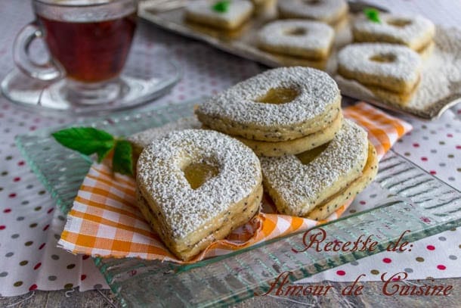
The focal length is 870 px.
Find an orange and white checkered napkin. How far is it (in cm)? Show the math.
Location: (137, 239)
Edges: (61, 239), (409, 130)
Span in pixels = sqrt((409 - 61)**2 + (239 - 130)**2) = 365 px
Real span ~ 15.4 cm
Depth = focal length * real span / span in pixels = 870 * 15.4 / 365 = 36.7 cm
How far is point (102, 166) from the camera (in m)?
0.410
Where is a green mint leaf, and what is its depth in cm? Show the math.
Location: (86, 141)
Edges: (51, 134), (113, 145)
Span in pixels = sqrt((113 - 51)**2 + (145 - 134)**2) = 63 px
Real span ~ 3.0 cm
Depth = focal length * real span / span in pixels = 870 * 3.0 / 63 = 41.4 cm
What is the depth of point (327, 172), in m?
0.381
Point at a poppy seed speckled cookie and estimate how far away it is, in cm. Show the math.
Location: (275, 106)
Edges: (198, 116), (340, 95)
Span in pixels = sqrt((340 - 198)**2 + (116 - 95)**2) = 144 px
Real span ~ 6.6 cm
Depth = focal length * real span / span in pixels = 870 * 6.6 / 144 = 39.9 cm
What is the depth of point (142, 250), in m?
0.352
